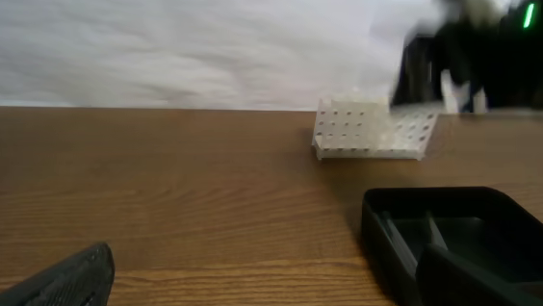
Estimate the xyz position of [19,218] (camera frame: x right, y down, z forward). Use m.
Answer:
(-0.273, 0.071, 0.329)

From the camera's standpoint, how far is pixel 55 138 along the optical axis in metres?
0.48

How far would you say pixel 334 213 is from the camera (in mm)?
384

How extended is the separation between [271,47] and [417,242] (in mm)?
407

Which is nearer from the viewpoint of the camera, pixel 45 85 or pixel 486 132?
pixel 45 85

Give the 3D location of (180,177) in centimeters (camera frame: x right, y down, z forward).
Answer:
(-12.3, 3.3, 41.8)

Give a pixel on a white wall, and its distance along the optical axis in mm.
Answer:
(154, 32), 533 mm

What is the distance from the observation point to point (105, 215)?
0.35 meters

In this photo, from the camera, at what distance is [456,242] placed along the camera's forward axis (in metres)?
0.36

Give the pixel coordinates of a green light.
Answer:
[529,16]

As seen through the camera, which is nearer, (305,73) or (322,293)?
(322,293)

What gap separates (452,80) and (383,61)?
387 millimetres

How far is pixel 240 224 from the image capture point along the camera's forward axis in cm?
35.3

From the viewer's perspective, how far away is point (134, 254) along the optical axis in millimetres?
303

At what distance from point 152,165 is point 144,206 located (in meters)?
0.09

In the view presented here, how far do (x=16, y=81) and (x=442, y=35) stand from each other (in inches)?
26.31

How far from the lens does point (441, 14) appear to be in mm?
591

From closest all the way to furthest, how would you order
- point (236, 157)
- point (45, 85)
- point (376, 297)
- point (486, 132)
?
point (376, 297)
point (236, 157)
point (45, 85)
point (486, 132)

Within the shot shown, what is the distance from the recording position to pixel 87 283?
0.274ft
